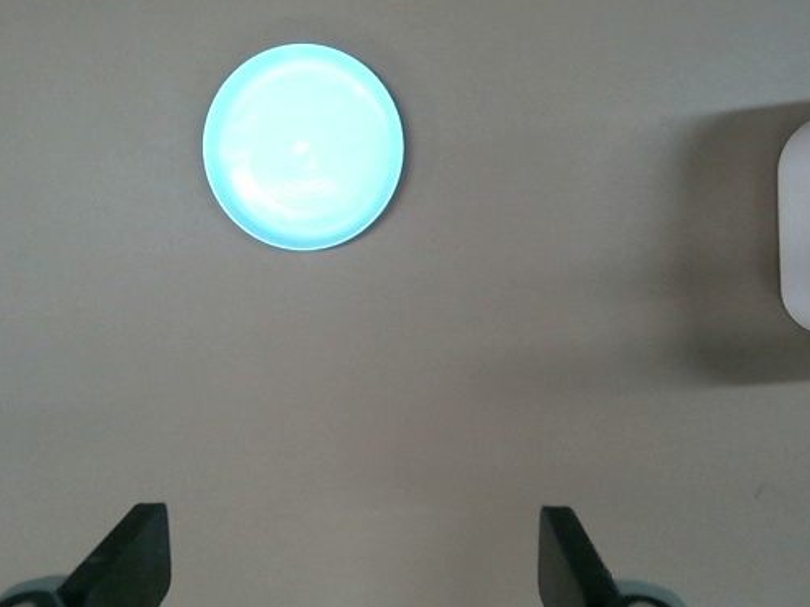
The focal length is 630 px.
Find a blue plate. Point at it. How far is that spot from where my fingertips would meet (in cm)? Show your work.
Where the fingertips would meet: pixel (353, 541), depth ≈ 16.4 cm
Blue plate: pixel (304, 146), depth ≈ 58.7 cm
Forward = object depth − fingertip depth = 58.7 − 16.4 = 42.3 cm
Right of the fingertips ≈ -7.2 cm
Down from the fingertips ≈ -20.9 cm
Total distance = √(forward² + right² + down²) = √(42.3² + (-7.2)² + (-20.9)²) = 47.7 cm
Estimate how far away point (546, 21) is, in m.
0.566
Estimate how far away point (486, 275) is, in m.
0.599
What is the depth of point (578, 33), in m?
0.566
